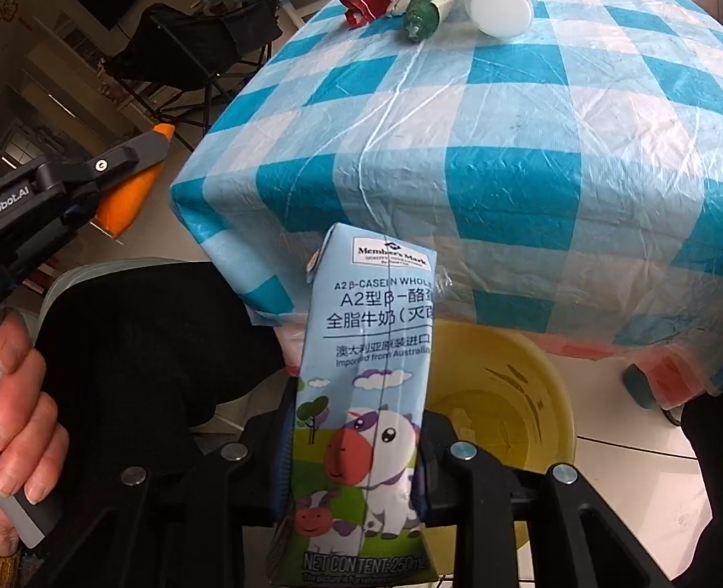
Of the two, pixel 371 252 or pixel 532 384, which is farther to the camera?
pixel 532 384

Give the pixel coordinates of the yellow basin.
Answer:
[514, 393]

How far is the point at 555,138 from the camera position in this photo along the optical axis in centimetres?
10.4

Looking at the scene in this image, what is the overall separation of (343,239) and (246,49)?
1.119m

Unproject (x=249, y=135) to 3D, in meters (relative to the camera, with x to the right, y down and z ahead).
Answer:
(-0.076, -0.110, 0.207)

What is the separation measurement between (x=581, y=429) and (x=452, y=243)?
0.402 meters

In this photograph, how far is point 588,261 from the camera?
131 mm

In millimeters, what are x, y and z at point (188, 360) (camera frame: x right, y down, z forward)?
(-147, 56, 258)

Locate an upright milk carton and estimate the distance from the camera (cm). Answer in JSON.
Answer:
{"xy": [365, 377], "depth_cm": 9.1}

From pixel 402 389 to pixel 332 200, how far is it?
10.4cm

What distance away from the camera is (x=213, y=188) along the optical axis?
196 mm

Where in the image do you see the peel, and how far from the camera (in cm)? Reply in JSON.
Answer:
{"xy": [126, 206], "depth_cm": 12.7}

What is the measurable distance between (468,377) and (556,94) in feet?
1.111

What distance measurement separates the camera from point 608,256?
0.399 ft

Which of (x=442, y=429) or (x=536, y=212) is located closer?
(x=442, y=429)

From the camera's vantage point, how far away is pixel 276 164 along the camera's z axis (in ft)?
0.551

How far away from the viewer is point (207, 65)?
79.0 centimetres

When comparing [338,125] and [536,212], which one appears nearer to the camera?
[536,212]

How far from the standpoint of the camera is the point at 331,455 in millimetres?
82

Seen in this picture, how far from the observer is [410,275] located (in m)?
0.106
